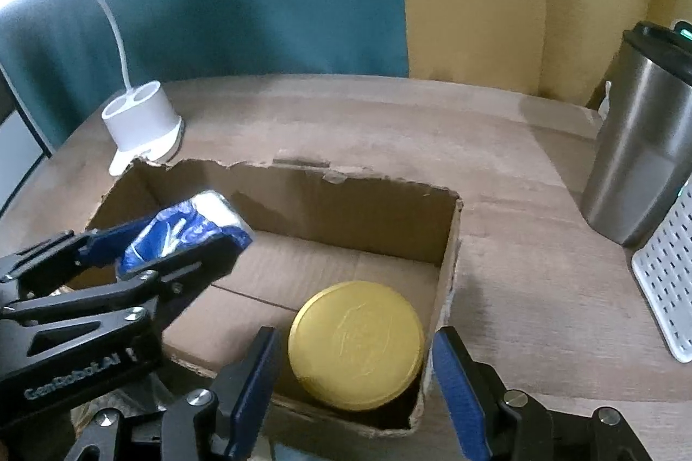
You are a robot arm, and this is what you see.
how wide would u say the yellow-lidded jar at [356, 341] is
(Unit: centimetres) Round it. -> about 6 centimetres
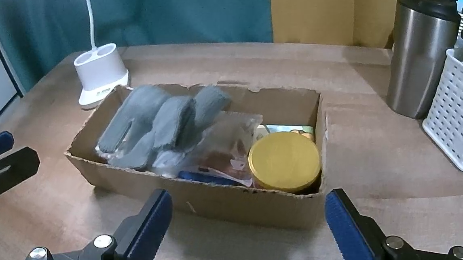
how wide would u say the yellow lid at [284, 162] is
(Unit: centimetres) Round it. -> about 6 centimetres
